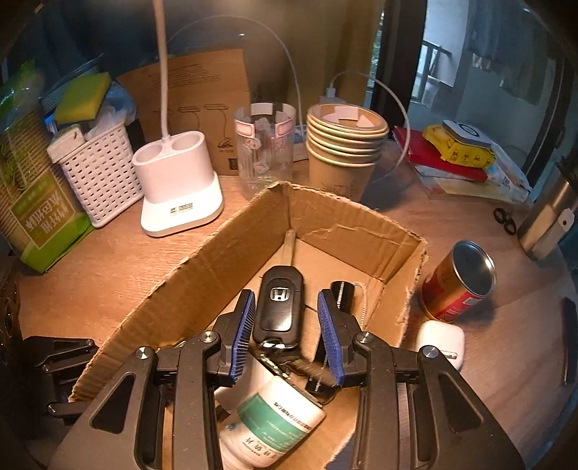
1. distance from camera to the white earbud case at (441, 340)? A rough figure will do.
14 centimetres.
2. Give the 3D distance separating the black car key fob at (278, 304) and the white earbud case at (441, 340). A rough figure will do.
14 centimetres.
3. Am I right that the spot at (197, 237) is closer to the camera than the red can at (459, 286), or not?
No.
4. I'd like the distance from the camera to the black car key fob at (278, 304). A rough figure will do.
16 centimetres.
5. Can you estimate how far the open cardboard box at (253, 231) is from the red can at (459, 286)? A rough figure will do.
17 centimetres.
6. Distance of the spot at (408, 187) relative to the spot at (275, 358)? A rough figure will do.
29 centimetres.
7. How far is the open cardboard box at (253, 231) from where the picture was taken? A rough figure will do.
17 centimetres.
